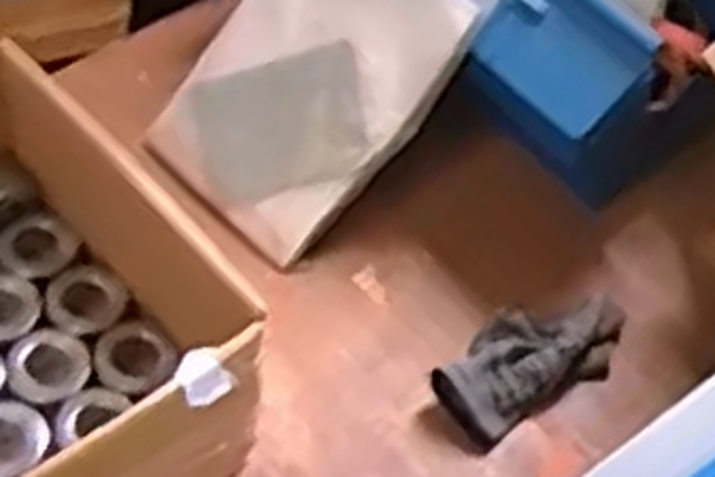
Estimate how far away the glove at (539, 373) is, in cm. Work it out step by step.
Endpoints: (446, 412), (620, 307)
True span ≈ 15.3 cm
Apparent span = √((620 - 446)² + (412 - 307)²) = 203 px
Focal length ≈ 1410 px
Depth = focal length · true span / apparent span = 1410 · 15.3 / 203 = 106.3 cm
